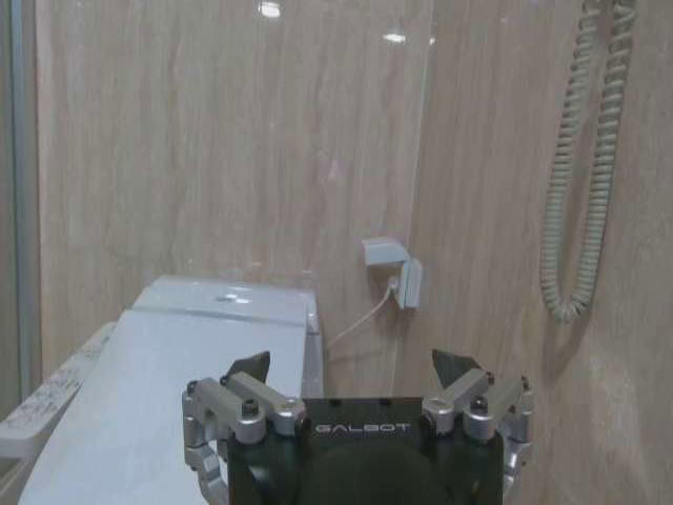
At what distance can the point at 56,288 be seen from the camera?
98.9 cm

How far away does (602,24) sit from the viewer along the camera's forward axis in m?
0.379

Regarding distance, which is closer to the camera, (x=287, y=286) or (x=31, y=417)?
(x=31, y=417)

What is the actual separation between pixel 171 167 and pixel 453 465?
1.026 m

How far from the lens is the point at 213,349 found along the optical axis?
0.661 meters

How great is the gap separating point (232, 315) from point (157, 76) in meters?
0.589

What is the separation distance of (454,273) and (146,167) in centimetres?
86.0

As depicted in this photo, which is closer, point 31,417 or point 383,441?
point 383,441

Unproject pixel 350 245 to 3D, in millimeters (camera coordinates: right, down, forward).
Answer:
(36, -25, 1039)

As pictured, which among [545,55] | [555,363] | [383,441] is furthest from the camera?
[545,55]

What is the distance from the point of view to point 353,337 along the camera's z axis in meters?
1.060

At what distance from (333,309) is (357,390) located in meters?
0.205

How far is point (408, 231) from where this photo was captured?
1.047 meters

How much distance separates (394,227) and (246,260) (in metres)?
0.452

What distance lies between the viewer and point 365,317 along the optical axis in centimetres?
105.8

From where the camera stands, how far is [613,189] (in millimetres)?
362

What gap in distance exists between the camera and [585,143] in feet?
1.258

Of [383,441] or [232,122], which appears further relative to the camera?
[232,122]

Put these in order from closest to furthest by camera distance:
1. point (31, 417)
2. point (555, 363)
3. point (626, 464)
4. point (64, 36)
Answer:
point (626, 464), point (555, 363), point (31, 417), point (64, 36)

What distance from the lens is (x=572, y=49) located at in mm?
444

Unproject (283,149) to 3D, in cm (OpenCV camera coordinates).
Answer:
(-16.1, -23.2, 99.1)

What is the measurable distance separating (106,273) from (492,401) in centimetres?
112.8

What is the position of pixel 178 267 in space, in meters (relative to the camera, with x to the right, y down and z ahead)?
(-0.476, 0.025, 1.010)
